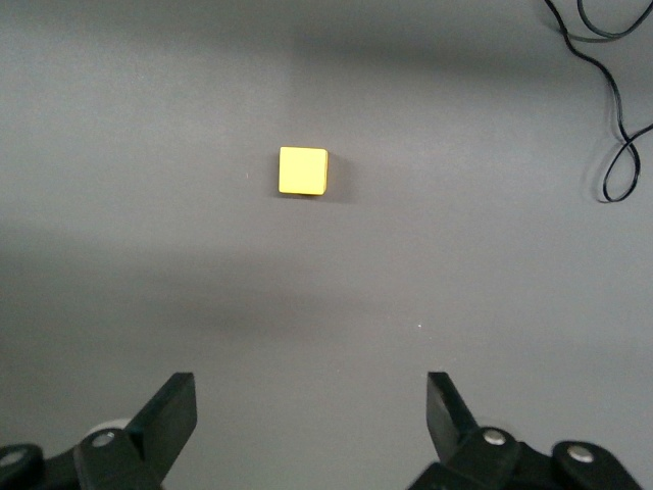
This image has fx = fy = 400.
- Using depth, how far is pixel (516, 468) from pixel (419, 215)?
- About 16.0 in.
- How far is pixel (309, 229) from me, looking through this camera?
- About 19.6 in.
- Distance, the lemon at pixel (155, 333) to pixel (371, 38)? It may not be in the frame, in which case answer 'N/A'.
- N/A
